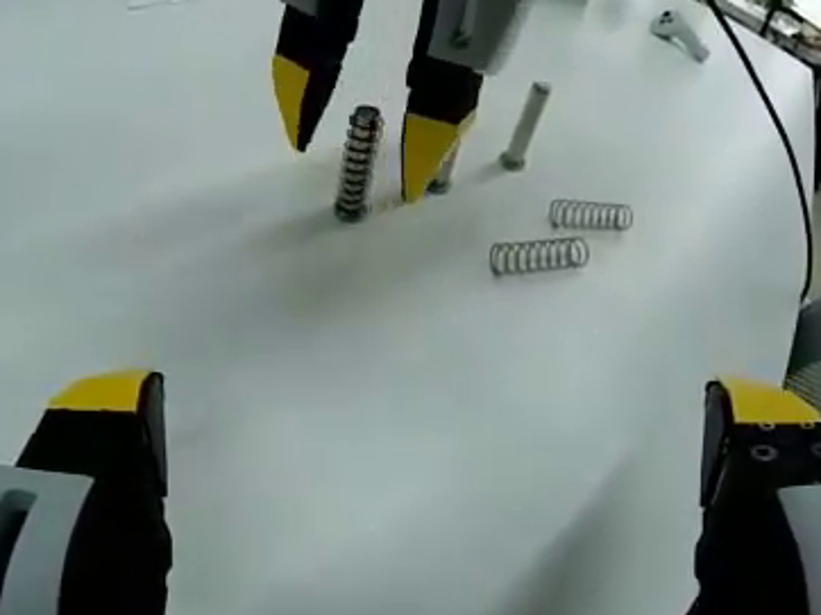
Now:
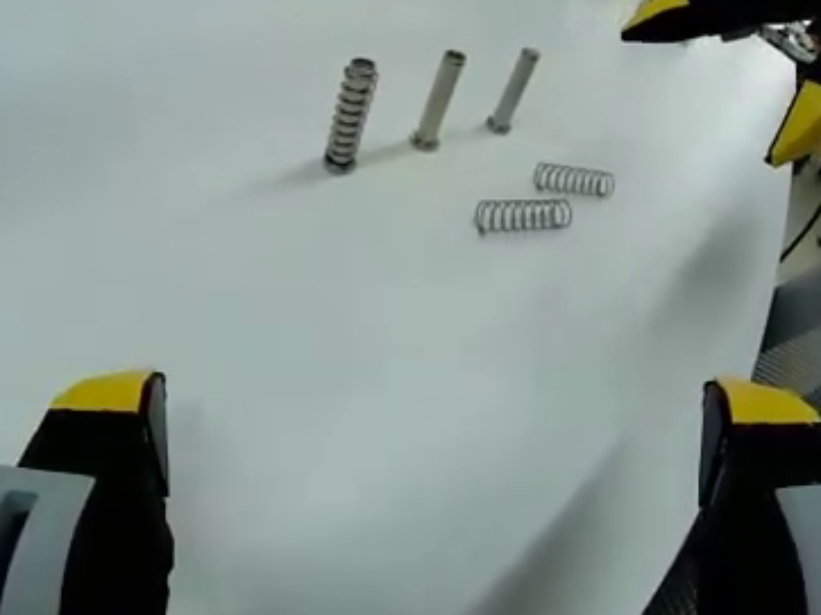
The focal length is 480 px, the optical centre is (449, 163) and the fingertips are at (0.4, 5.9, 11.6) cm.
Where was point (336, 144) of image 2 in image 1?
[346, 192]
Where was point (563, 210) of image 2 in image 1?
[579, 248]
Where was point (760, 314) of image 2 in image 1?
[787, 335]
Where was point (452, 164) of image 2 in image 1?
[464, 205]
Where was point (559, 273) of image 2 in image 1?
[574, 311]
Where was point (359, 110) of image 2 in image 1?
[366, 157]
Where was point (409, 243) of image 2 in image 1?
[421, 291]
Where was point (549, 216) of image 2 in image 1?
[566, 255]
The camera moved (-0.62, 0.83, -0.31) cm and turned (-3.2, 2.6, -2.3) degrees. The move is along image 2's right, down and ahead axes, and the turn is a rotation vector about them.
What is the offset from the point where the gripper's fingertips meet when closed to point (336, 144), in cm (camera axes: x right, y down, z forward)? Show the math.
Same point in image 1: (346, 192)
Lens distortion: small
Without the rotation = (346, 192) rotated by (3.2, -2.6, 2.3) degrees = (323, 161)
Parallax in y = 161 - 144 = 17 px
Pixels from centre = 161 - 163 = -2 px
Depth = (focal length · move down - pixels from centre · move ahead) / parallax = (480 · 0.83 - (-2) · (-0.31)) / 17 = (398.4 - 0.62) / 17 = 397.78 / 17 = 23.4 cm
Right of the camera = (x - centre x) · depth / focal length = (336 - 449) · 23.4 / 480 = -5.5 cm
Down from the camera = (y - centre y) · depth / focal length = (144 - 163) · 23.4 / 480 = -0.9 cm
Offset = (right, down, depth) - fingertips = (-5.5, -0.9, 23.4) - (0.4, 5.9, 11.6) = (-5.9, -6.8, 11.8) cm
Between the fingers? no
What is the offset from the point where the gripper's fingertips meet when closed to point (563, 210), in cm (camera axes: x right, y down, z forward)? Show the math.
Same point in image 1: (579, 248)
Lens distortion: too large to triangulate
Depth ≈ 25.5 cm
Right of the camera ≈ 6.2 cm
Down from the camera ≈ 2.6 cm
Offset = (right, down, depth) - fingertips = (6.2, 2.6, 25.5) - (0.4, 5.9, 11.6) = (5.8, -3.3, 13.9) cm
Between the fingers? no
